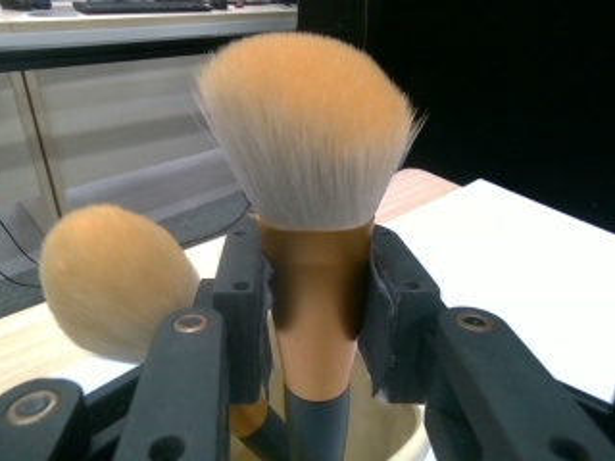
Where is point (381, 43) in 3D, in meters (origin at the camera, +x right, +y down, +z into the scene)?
(0.215, -0.553, 1.251)

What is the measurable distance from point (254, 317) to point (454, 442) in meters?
0.04

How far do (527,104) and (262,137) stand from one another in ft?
3.43

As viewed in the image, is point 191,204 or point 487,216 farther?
point 191,204

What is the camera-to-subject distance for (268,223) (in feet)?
0.28

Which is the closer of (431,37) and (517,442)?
(517,442)

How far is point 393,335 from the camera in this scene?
7.9 cm

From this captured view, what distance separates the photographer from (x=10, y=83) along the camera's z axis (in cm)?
102.1

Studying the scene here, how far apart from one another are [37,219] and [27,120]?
31.6cm

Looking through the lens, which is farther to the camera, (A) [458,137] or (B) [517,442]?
(A) [458,137]

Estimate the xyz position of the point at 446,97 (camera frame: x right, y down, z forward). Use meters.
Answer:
(0.359, -0.348, 1.120)

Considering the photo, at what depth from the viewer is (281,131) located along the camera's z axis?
0.07m

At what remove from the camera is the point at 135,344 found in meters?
0.11

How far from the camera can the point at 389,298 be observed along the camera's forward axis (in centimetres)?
8.0

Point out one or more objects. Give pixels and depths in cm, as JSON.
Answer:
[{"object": "makeup brush", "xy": [308, 173], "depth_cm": 7.7}]

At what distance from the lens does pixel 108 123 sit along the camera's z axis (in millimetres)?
1262

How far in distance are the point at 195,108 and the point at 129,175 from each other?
33.2 cm

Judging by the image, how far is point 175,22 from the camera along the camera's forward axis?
123.0 cm
